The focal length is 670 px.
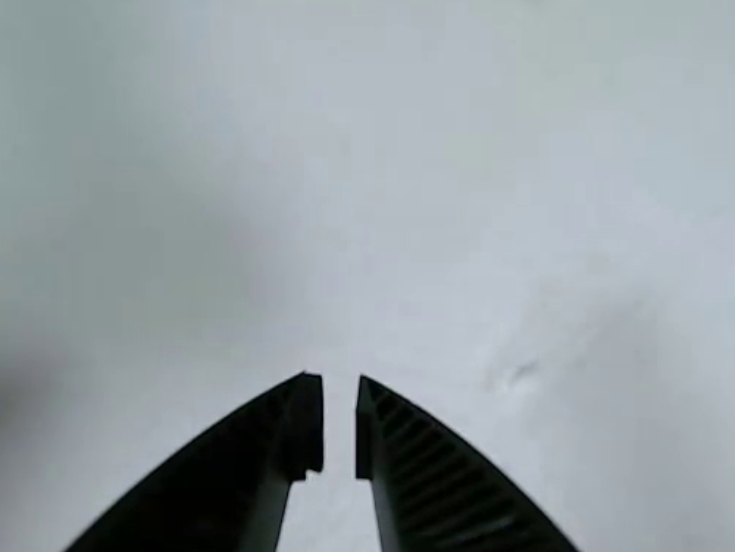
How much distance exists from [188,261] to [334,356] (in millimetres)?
51

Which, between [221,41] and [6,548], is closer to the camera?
[6,548]

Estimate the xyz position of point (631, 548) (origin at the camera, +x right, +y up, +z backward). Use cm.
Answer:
(8.1, -8.4, -20.7)

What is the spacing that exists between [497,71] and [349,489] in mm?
158

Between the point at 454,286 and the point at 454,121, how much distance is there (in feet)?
0.200

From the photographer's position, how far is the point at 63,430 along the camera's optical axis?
17.1 cm

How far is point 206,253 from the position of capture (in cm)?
19.6

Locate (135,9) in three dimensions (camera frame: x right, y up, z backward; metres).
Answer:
(-0.074, 0.085, -0.213)

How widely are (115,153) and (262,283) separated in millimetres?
58

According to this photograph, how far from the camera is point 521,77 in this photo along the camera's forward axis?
0.824 feet

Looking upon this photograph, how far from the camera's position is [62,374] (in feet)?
0.574

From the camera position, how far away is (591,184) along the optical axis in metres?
0.246

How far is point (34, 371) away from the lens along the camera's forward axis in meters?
0.173

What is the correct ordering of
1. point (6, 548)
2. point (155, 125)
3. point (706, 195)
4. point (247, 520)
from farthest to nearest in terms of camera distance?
1. point (706, 195)
2. point (155, 125)
3. point (6, 548)
4. point (247, 520)

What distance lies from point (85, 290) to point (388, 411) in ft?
0.344

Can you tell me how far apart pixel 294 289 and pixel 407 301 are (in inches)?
1.43

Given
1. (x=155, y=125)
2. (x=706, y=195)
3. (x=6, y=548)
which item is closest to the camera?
(x=6, y=548)

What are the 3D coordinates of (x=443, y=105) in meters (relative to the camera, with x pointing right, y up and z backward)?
(0.027, 0.060, -0.238)

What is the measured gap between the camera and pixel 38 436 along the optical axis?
16.9 cm

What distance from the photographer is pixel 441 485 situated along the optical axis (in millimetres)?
100

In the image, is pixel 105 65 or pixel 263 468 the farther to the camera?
pixel 105 65

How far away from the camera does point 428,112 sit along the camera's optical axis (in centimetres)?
23.5

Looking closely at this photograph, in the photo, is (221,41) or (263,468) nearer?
(263,468)
